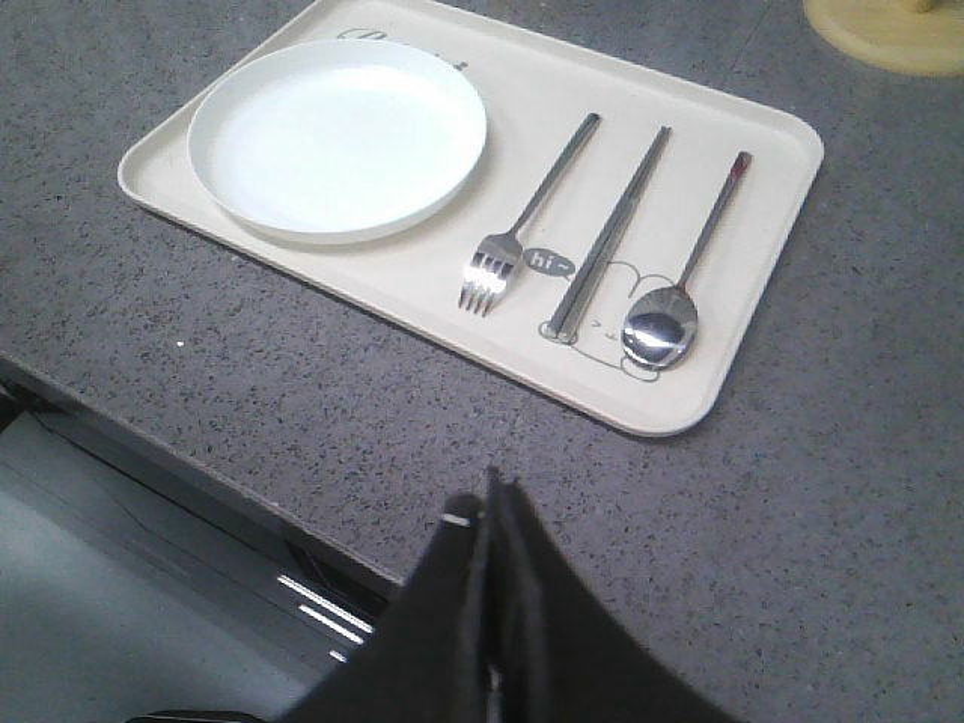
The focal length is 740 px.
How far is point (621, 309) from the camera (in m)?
0.408
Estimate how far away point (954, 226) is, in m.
0.444
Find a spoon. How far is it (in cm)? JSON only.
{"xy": [660, 320], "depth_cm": 39.0}
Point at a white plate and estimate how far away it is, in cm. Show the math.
Location: (333, 142)
Opposite edges: (189, 141), (484, 141)
Span in pixels = 484 - 189 = 295 px
Physical span ≈ 18.3 cm
Distance from the camera = focal length * physical span / span in pixels = 740 * 18.3 / 295 = 45.9 cm
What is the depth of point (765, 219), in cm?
44.5
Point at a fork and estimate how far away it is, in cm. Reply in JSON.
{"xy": [490, 267], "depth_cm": 41.0}
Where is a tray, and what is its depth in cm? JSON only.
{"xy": [536, 82], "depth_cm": 52.0}
